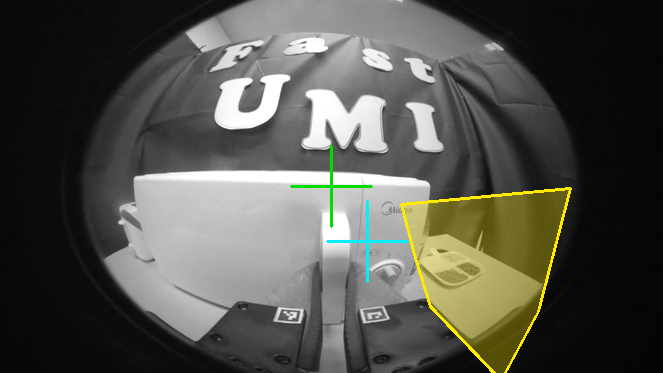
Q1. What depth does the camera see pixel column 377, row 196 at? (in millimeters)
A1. 144 millimeters

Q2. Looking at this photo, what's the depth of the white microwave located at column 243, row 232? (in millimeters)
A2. 141 millimeters

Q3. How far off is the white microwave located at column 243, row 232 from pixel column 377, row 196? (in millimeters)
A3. 134 millimeters

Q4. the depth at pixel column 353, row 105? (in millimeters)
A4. 648 millimeters

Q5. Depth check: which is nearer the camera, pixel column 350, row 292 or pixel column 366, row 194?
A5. pixel column 350, row 292

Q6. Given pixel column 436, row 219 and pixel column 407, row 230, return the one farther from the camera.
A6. pixel column 436, row 219

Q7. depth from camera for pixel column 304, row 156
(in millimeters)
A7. 628 millimeters

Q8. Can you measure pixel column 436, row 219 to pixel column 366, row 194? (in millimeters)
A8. 742 millimeters

